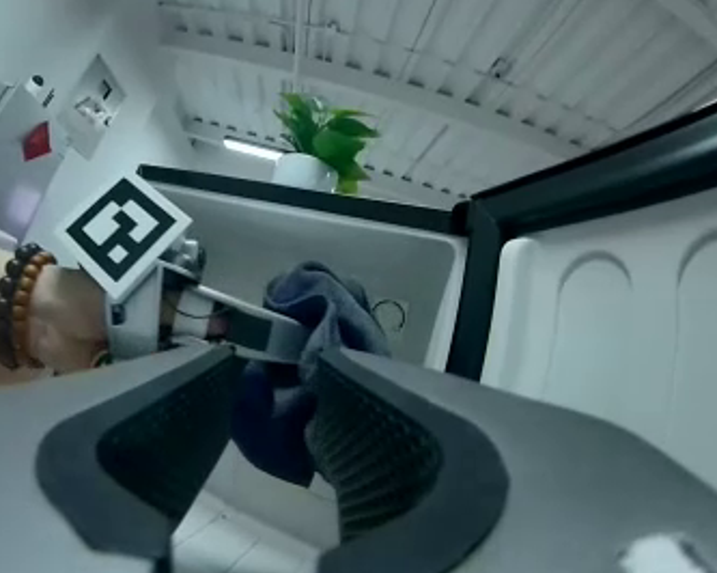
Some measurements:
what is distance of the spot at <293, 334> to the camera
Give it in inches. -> 8.1in
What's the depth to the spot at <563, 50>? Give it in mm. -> 1626mm
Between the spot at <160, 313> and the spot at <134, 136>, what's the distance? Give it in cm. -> 285.1cm
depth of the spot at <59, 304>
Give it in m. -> 0.148m
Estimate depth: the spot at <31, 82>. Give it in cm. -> 76.7cm
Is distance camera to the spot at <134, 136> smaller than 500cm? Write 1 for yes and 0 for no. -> 1
